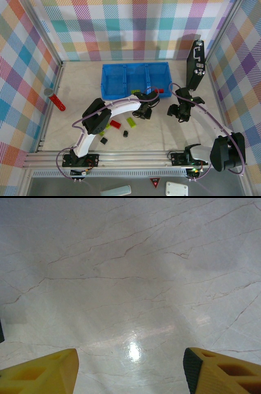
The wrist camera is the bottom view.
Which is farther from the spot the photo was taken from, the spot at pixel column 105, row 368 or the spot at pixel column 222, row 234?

the spot at pixel column 105, row 368

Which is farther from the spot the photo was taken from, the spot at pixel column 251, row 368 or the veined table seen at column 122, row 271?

the veined table seen at column 122, row 271

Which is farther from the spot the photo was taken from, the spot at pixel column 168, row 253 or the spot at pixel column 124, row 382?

the spot at pixel column 124, row 382

